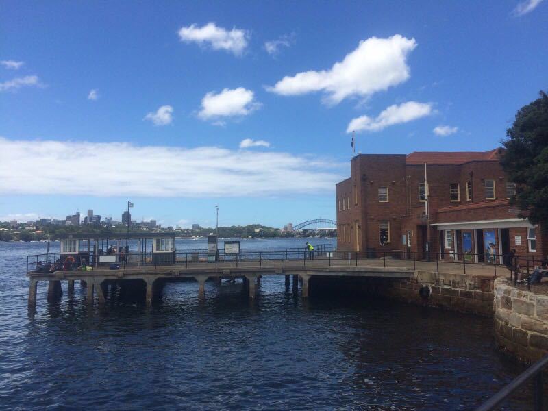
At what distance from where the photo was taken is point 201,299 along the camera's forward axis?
26969mm

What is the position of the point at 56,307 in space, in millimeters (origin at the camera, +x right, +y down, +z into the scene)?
(-14119, 6648, 27359)

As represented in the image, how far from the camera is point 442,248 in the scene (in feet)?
106

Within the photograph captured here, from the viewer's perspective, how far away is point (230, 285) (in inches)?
1548

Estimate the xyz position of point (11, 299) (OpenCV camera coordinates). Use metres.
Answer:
(-19.65, 7.05, 31.53)

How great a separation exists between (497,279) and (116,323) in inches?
721

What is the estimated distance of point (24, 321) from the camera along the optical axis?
23234mm

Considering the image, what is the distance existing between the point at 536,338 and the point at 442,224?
63.1ft

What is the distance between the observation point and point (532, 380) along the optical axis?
3.29 meters

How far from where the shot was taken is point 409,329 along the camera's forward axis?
19.3 metres

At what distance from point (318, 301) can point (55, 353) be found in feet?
52.8

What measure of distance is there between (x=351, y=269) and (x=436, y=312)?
17.7ft

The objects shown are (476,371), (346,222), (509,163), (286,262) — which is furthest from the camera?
(346,222)

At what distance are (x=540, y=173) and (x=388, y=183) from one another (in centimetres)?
2098

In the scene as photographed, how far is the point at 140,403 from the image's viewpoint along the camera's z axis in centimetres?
1191

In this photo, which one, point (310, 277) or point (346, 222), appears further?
point (346, 222)

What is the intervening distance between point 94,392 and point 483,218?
79.5 feet

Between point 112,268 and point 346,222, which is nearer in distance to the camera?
point 112,268

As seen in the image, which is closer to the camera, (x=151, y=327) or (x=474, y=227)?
(x=151, y=327)

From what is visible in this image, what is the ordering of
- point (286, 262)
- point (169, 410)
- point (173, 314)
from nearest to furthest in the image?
point (169, 410), point (173, 314), point (286, 262)

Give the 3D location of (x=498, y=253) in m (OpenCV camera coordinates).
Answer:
(14.06, 2.98, 26.41)

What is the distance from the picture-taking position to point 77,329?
20.9 metres

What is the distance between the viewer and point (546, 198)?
1633 centimetres
